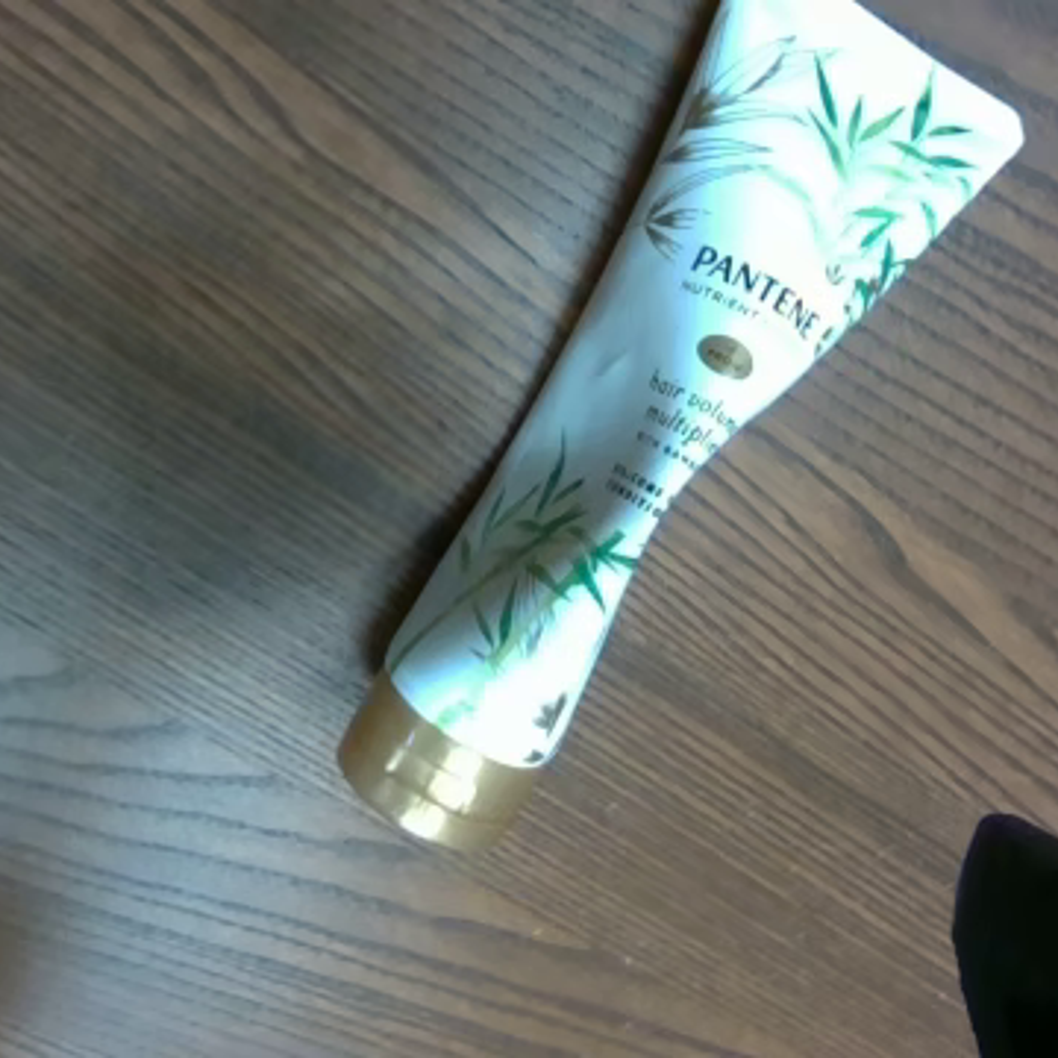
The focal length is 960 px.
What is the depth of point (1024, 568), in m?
0.27
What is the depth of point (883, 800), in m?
0.29
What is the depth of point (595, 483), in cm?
21.2
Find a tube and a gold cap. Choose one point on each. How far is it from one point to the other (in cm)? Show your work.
Tube: pixel (833, 148), depth ≈ 20.3 cm
Gold cap: pixel (454, 794), depth ≈ 22.3 cm
Difference in the image plane ≈ 16.5 cm
Depth difference = 22.3 - 20.3 = 2.0 cm
Straight-line distance = √(difference in the image plane² + depth difference²) = √(16.5² + 2.0²) = 16.6 cm
